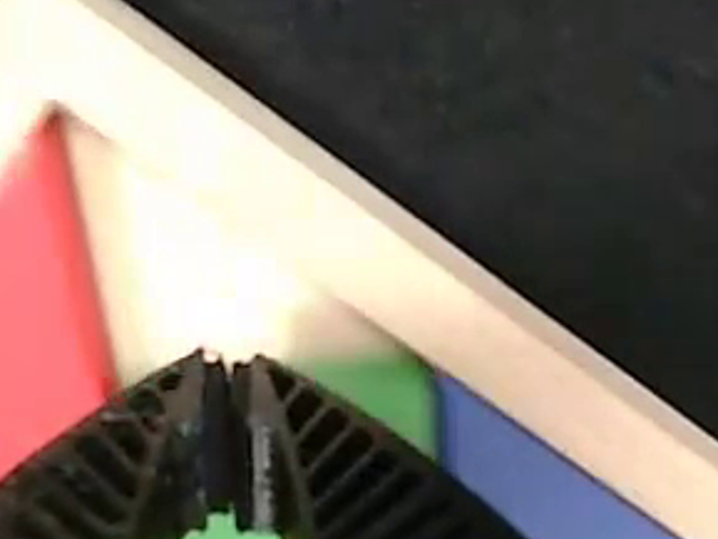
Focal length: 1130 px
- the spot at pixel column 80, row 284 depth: 12.8 cm
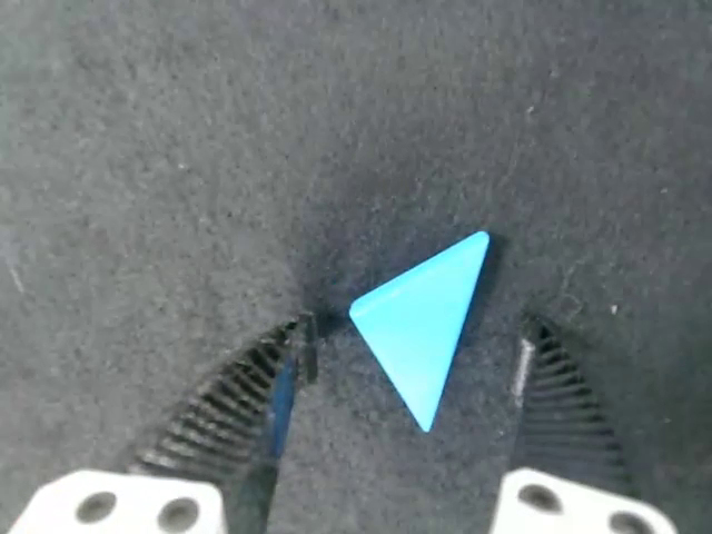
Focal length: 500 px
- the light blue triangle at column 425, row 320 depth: 11.1 cm
